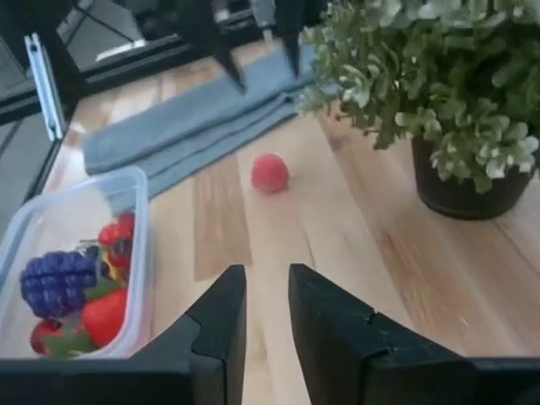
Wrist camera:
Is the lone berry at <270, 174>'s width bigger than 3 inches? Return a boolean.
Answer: false
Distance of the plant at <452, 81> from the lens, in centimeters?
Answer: 16.2 centimeters
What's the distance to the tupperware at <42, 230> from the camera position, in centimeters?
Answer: 32.8 centimeters
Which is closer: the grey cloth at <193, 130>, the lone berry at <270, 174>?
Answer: the lone berry
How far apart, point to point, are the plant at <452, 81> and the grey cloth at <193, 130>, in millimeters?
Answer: 299 millimeters
